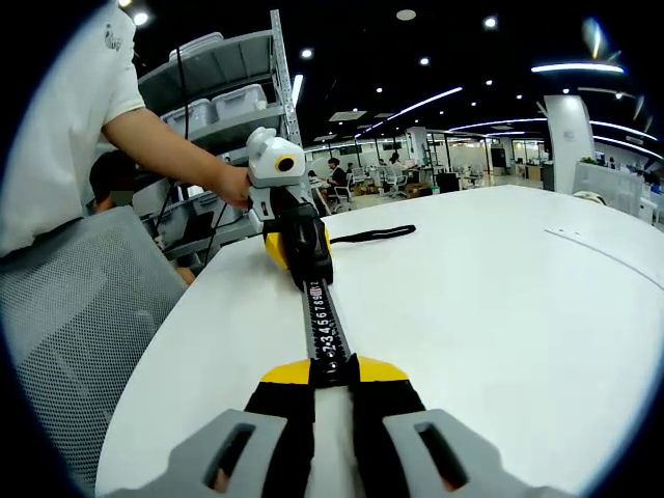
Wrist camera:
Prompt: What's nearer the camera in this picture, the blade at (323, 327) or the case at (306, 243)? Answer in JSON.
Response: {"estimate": "blade"}

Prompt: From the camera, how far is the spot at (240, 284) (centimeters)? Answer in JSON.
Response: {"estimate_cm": 27.7}

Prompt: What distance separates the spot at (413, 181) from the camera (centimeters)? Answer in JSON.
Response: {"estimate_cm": 452.4}

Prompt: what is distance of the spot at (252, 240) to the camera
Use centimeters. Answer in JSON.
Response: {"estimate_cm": 52.2}

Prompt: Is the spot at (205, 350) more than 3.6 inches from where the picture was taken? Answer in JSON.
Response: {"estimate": true}

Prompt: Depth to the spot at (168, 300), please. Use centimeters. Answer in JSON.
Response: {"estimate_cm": 25.7}

